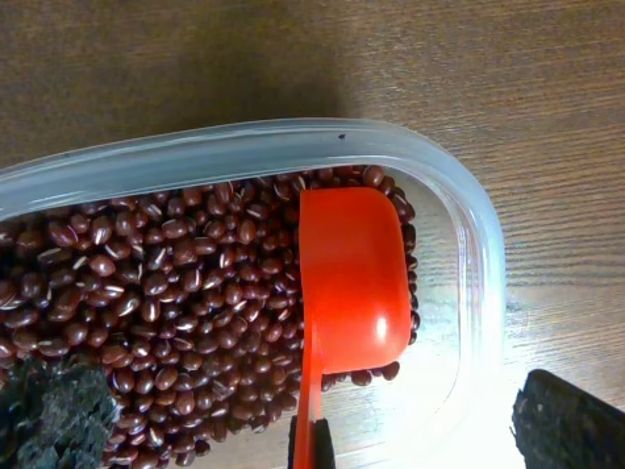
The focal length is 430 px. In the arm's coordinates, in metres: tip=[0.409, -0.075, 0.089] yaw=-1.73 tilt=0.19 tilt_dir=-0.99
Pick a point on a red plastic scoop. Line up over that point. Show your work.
Red plastic scoop: at (355, 293)
Where the gripper would land: (297, 289)
Offset right in the picture ~ 0.015 m
Offset up in the picture ~ 0.008 m
Picture right, in the arm's axes = (cos(yaw), sin(yaw)) = (cos(-1.73), sin(-1.73)) = (-0.159, -0.987)
Picture up, in the arm's axes = (-sin(yaw), cos(yaw)) = (0.987, -0.159)
Move = offset right * picture right + offset up * picture up = 0.015 * (-0.159, -0.987) + 0.008 * (0.987, -0.159) = (0.006, -0.016) m
Target = tip + move = (0.409, -0.075) + (0.006, -0.016) = (0.415, -0.091) m
Distance to move = sqrt(0.006**2 + (-0.016)**2) = 0.017 m
Lined up before moving (within 0.02 m)? 0.017 < 0.02, so yes
